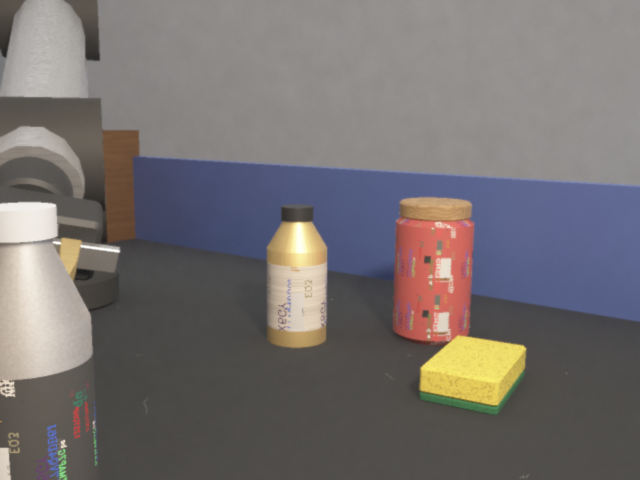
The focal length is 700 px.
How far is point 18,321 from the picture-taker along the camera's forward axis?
0.934ft

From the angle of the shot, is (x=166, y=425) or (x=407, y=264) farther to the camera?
(x=407, y=264)

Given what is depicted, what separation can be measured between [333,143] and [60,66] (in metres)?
2.97

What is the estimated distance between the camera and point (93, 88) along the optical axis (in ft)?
13.06

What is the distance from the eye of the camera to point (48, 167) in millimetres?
495

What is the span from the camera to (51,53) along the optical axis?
0.64m

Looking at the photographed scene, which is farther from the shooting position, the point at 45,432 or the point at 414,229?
the point at 414,229

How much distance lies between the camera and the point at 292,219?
635mm

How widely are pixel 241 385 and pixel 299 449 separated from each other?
0.12 meters

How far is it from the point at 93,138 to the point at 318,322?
25.5 centimetres

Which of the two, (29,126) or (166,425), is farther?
(29,126)

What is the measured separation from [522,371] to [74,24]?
1.825 ft

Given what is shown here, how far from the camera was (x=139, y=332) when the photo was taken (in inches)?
26.82

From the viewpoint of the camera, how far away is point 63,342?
11.57 inches

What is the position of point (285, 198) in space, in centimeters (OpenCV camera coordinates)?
(-4.9, -5.9, 100.1)

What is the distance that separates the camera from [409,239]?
0.64 metres

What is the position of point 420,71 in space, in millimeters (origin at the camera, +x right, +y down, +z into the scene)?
(483, -810, 3372)
